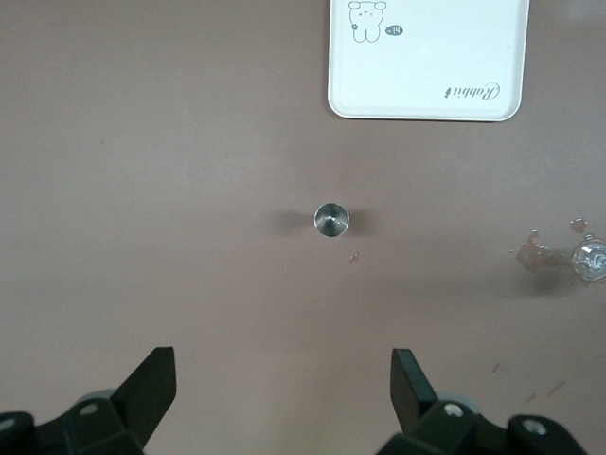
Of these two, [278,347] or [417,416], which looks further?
[278,347]

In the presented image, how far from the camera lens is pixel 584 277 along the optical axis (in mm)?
615

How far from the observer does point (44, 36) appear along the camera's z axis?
1.990 feet

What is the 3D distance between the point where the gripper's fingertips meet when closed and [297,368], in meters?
0.518

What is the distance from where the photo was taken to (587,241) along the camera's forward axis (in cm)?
60.9

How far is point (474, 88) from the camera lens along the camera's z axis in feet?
1.932

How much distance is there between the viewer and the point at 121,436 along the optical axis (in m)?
0.092

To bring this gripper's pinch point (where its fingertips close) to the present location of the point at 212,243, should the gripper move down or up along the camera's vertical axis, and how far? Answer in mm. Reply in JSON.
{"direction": "up", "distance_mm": 42}

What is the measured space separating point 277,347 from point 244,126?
15.13 inches

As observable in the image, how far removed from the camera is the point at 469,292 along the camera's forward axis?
2.050 ft

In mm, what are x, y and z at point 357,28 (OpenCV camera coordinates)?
(83, -325, 586)

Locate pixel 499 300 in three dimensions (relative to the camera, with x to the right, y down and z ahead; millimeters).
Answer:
(331, 117, 624)

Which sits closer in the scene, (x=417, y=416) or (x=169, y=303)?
(x=417, y=416)

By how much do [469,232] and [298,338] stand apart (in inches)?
13.52

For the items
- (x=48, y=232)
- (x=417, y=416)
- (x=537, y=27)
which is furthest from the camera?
(x=48, y=232)

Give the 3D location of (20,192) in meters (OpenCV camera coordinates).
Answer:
(-0.499, -0.067, 0.635)

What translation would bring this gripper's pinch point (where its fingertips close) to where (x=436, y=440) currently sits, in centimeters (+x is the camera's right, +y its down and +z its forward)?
(4.3, -1.0, -7.3)

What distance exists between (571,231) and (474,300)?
19.5cm

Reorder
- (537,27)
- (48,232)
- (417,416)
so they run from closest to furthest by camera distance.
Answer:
(417,416), (537,27), (48,232)

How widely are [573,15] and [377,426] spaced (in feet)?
2.469

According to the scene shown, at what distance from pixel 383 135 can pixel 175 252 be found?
406mm

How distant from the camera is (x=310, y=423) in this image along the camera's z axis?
2.165ft

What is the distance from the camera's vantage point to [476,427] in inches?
3.94

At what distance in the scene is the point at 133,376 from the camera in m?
0.124

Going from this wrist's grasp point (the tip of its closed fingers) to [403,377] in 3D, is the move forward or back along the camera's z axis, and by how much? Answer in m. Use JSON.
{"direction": "back", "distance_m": 0.032}

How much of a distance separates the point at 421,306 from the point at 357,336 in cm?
12.2
